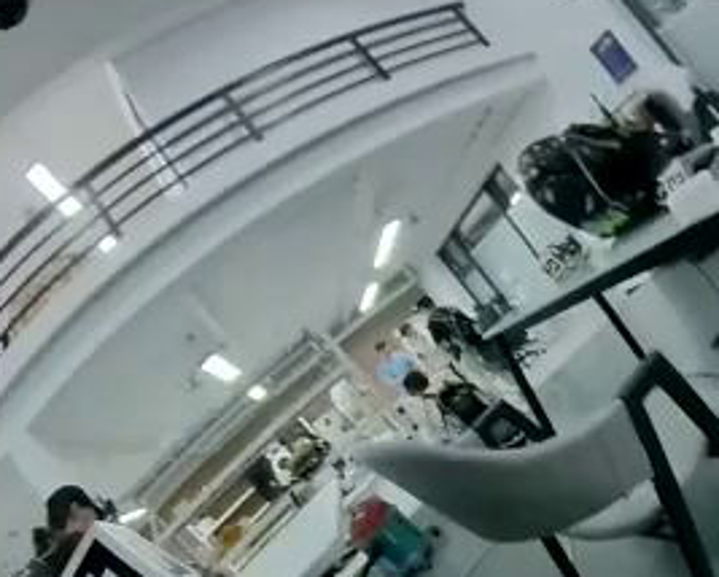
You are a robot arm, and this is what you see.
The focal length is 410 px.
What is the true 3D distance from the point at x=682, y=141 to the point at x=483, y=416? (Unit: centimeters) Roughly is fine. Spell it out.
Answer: eighty-six centimetres
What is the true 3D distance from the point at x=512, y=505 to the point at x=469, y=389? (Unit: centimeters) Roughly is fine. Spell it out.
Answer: two hundred forty-one centimetres
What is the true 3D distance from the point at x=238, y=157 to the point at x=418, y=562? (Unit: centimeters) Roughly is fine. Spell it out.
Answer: three hundred centimetres
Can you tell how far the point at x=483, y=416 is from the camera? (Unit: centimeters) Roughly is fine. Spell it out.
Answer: eighty-six centimetres
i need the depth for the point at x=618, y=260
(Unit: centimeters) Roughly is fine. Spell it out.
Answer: seventy-seven centimetres
